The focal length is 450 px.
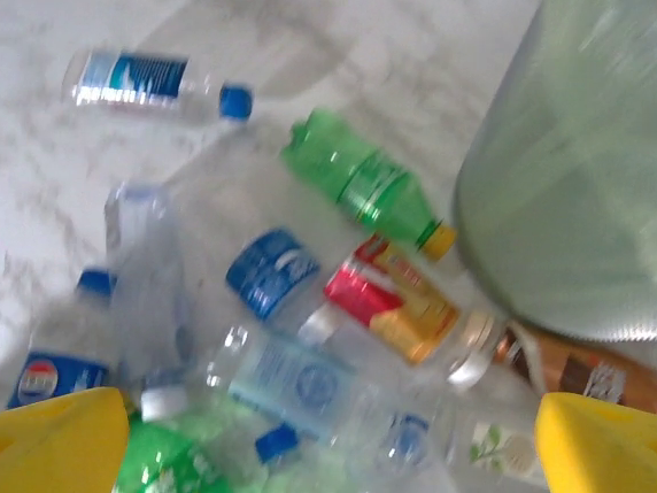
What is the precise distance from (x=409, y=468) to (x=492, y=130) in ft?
0.837

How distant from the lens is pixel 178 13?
1.540 feet

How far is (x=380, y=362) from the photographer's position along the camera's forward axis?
0.370 m

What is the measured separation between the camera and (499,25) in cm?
46.7

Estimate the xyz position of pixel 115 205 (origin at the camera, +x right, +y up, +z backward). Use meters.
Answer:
(-0.170, 0.033, -0.358)

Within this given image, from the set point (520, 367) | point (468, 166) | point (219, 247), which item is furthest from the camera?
point (219, 247)

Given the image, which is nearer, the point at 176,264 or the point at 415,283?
the point at 415,283

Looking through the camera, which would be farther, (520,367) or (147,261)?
(147,261)

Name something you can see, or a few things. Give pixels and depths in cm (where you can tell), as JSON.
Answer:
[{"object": "blue-labelled clear bottle", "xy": [272, 271]}, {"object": "green bottle", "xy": [364, 179], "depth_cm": 35.0}, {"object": "red-and-yellow-labelled bottle", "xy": [404, 300], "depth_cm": 32.3}, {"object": "blue label", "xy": [146, 79], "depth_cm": 38.2}]

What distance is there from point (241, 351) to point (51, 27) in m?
0.397

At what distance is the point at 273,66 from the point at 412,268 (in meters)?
0.255

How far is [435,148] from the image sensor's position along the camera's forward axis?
42.6cm

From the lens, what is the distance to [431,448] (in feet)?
1.146

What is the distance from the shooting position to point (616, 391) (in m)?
0.309

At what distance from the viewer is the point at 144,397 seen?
12.92 inches

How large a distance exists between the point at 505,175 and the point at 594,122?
113mm

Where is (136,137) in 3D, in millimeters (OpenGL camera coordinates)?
(-183, 104, -428)

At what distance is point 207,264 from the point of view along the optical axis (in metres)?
0.393
